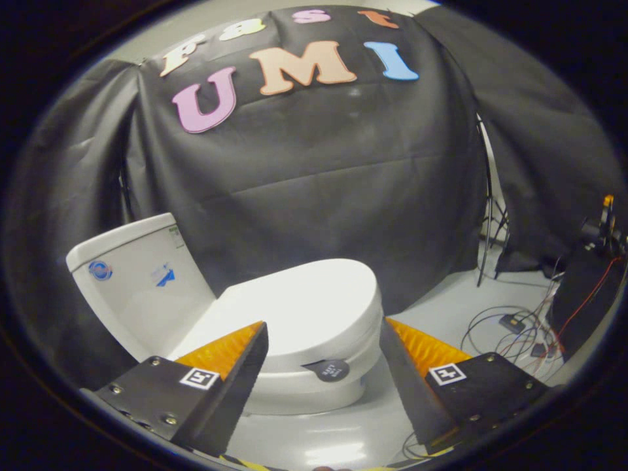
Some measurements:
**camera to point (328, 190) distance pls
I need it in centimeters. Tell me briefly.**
Looks like 74 centimetres.

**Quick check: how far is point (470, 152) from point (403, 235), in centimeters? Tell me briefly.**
Around 52 centimetres.

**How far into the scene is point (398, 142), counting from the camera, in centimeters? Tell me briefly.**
About 67 centimetres from the camera.

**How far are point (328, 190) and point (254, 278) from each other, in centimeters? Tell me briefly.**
Roughly 50 centimetres in a straight line.

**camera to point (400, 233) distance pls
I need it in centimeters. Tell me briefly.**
About 77 centimetres.

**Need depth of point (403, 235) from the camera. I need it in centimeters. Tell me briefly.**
78 centimetres, roughly.

